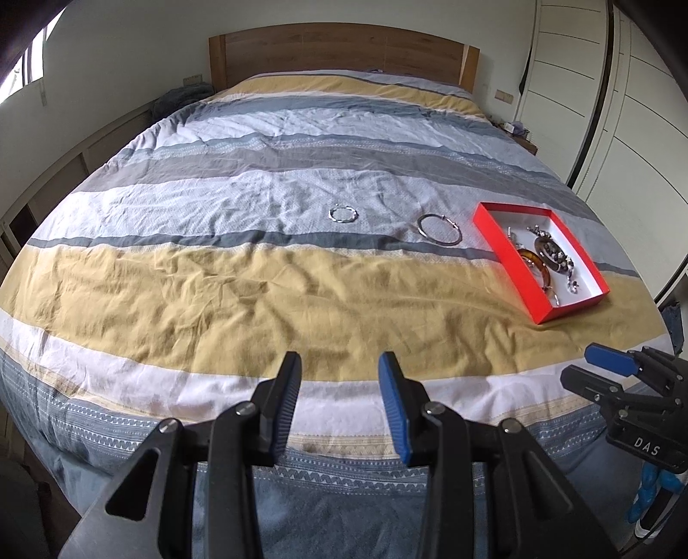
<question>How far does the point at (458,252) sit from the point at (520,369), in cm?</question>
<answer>17.7 cm</answer>
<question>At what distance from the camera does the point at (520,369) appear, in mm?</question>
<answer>233 mm</answer>
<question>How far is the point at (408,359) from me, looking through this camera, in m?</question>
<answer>0.229 m</answer>
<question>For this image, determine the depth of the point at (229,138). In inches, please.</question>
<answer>23.4 in</answer>
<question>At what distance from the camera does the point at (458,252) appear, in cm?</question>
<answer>33.7 cm</answer>
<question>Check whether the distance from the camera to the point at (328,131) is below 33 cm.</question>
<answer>No</answer>
